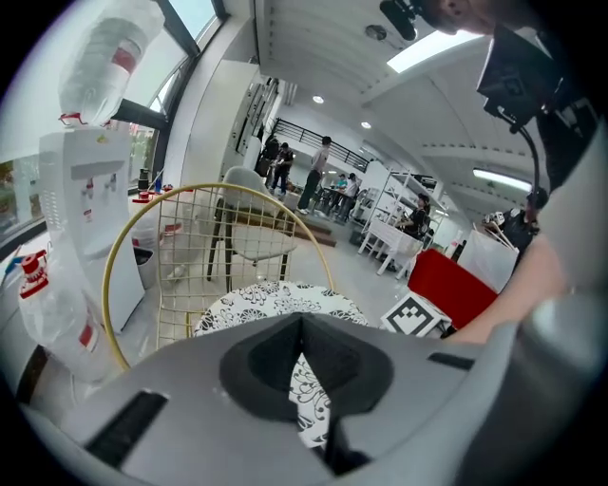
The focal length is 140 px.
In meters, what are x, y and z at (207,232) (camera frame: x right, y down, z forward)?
(-1.026, -0.132, 1.395)

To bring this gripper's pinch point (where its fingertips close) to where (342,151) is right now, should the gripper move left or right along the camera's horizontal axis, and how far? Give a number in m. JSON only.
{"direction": "right", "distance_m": 1.499}

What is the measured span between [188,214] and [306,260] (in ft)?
4.392

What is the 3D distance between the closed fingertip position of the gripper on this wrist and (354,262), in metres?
2.346

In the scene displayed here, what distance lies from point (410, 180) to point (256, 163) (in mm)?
3169

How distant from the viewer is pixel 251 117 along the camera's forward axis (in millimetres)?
1335

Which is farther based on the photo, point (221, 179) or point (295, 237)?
point (295, 237)

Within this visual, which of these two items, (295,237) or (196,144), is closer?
(196,144)

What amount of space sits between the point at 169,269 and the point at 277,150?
9.316ft

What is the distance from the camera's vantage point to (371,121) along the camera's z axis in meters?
2.159

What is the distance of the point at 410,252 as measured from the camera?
78.83 inches

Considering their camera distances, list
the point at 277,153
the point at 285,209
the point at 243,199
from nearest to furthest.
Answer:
the point at 285,209
the point at 243,199
the point at 277,153

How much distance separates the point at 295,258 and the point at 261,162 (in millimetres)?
2136

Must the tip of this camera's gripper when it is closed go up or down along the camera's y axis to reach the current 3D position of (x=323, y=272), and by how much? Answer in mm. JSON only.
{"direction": "down", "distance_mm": 277}

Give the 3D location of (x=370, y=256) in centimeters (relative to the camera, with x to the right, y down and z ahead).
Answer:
(148.0, 27.1, 290.0)

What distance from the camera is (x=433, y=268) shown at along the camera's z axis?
2.505 feet

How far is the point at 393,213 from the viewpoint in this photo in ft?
8.312

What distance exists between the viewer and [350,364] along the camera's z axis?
0.065 metres

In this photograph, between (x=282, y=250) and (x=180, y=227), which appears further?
(x=180, y=227)

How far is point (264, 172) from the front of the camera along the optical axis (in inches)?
107.15

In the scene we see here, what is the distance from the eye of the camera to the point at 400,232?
1887 millimetres

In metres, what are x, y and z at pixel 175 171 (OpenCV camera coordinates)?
(-1.262, -0.729, 1.059)

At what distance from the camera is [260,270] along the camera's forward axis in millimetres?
1259

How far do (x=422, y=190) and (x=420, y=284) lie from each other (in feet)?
9.709

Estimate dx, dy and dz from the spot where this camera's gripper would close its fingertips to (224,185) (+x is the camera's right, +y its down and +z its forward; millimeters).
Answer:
(-219, -214, 239)

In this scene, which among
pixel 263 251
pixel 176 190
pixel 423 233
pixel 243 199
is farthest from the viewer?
pixel 423 233

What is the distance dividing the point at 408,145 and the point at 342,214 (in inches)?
98.77
